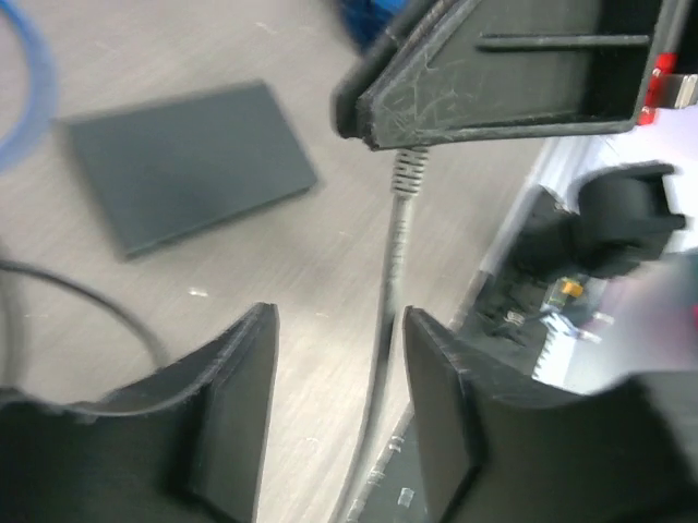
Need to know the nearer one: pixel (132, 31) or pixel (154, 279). Should be pixel (154, 279).
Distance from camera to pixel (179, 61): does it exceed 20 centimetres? Yes
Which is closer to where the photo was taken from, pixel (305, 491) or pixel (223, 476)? Pixel (223, 476).
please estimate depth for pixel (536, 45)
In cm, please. 11.3 centimetres.
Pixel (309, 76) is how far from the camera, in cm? 40.9 centimetres from the camera.
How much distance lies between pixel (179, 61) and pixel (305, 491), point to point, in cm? 35.0 centimetres
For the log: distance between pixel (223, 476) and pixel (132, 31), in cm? About 37.7 centimetres.
